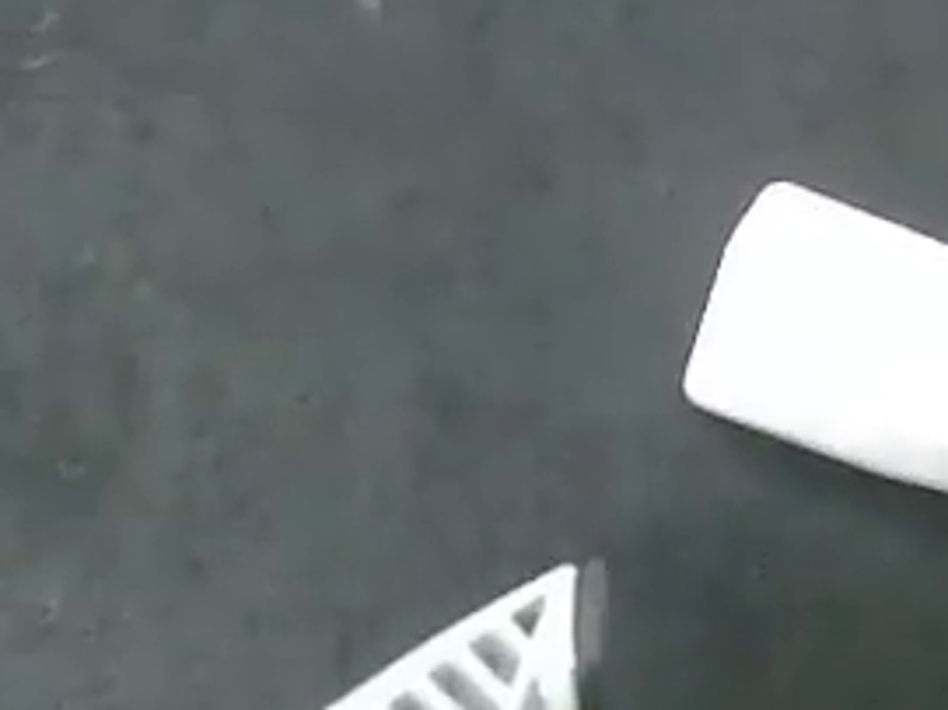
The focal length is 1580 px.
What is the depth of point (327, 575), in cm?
20.8
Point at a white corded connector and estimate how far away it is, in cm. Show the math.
Position in the image: (862, 337)
Edges: (854, 462), (936, 243)
Span in pixels = sqrt((936 - 854)**2 + (462 - 243)**2) = 234 px
Actual span ~ 3.3 cm
Depth = focal length * actual span / span in pixels = 1580 * 3.3 / 234 = 22.3 cm
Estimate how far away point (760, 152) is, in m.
0.245
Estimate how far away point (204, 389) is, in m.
0.210
